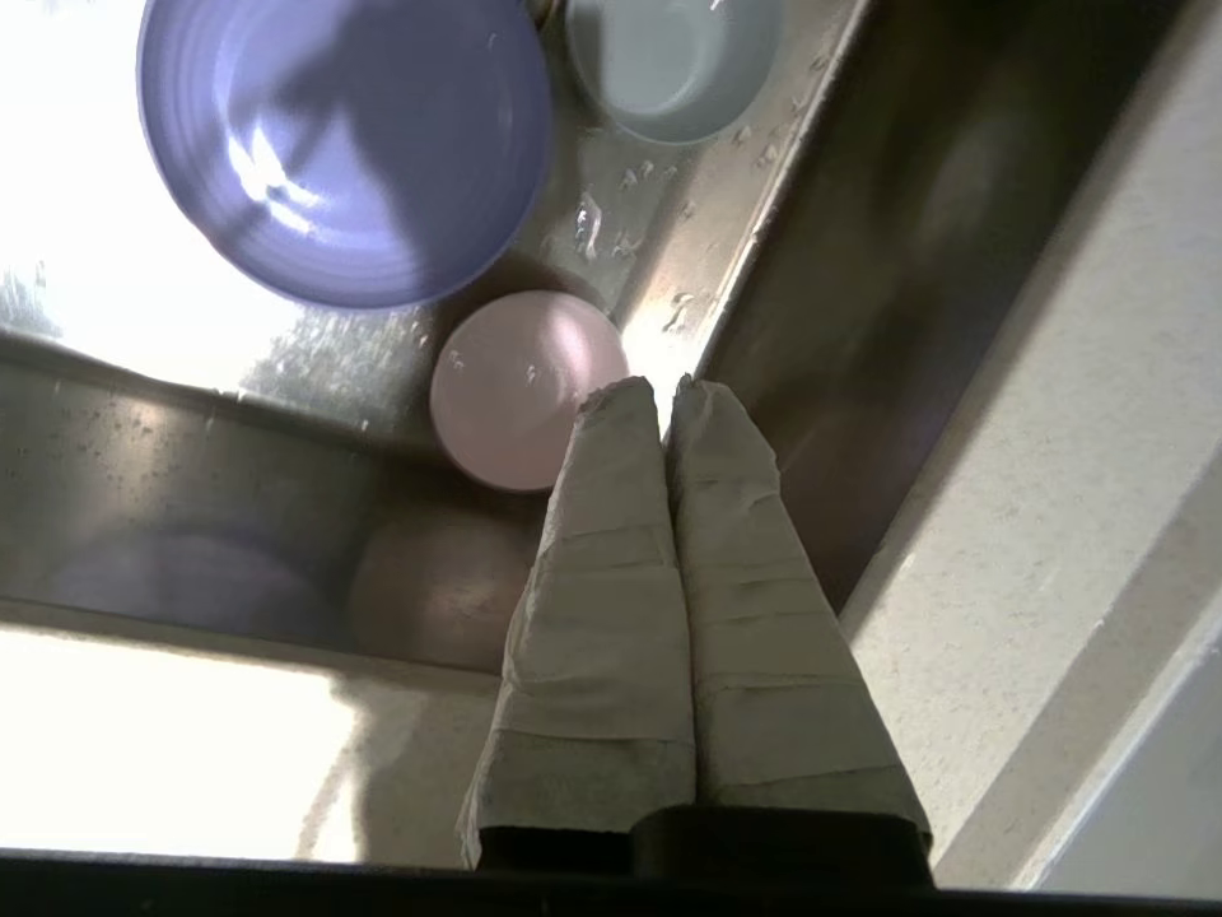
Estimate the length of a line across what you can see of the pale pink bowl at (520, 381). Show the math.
Actual size ≈ 12.2 cm
Opposite edges: (462, 468), (577, 298)
Size in pixels = √((577 - 462)² + (468 - 298)²) = 205 px
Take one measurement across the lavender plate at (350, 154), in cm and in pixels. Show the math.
Actual size ≈ 19.7 cm
Opposite edges: (153, 154), (547, 154)
Size in pixels = 547 - 153 = 394 px
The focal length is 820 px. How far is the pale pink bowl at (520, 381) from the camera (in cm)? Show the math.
Distance = focal length · actual size / size in pixels = 820 · 12.2 / 205 = 48.8 cm
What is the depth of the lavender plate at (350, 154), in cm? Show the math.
Distance = focal length · actual size / size in pixels = 820 · 19.7 / 394 = 41.0 cm
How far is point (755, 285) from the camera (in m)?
0.514
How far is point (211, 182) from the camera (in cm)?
40.9
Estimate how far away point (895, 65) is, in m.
0.455
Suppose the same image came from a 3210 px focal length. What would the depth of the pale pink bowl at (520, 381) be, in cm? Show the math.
Distance = focal length · actual size / size in pixels = 3210 · 12.2 / 205 = 191.0 cm
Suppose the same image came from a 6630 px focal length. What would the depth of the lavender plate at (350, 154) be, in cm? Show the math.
Distance = focal length · actual size / size in pixels = 6630 · 19.7 / 394 = 331.5 cm
